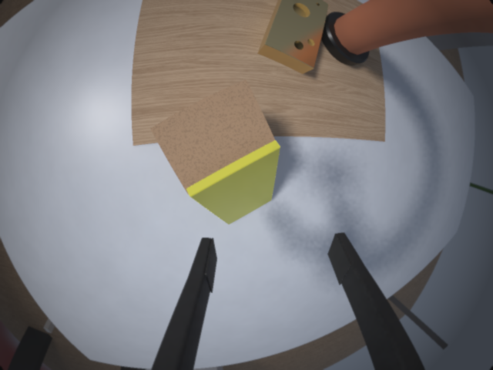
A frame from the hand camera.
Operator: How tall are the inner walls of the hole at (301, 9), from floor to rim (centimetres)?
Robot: 0.9
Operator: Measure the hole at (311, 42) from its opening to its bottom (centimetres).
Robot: 0.5
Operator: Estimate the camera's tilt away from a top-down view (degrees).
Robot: 20
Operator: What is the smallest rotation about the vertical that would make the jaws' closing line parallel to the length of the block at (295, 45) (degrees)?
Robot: 71
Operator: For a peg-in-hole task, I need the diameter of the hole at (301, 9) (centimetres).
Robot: 2.4
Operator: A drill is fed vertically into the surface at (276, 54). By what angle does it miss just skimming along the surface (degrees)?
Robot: 1
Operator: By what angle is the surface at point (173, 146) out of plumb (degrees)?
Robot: 90
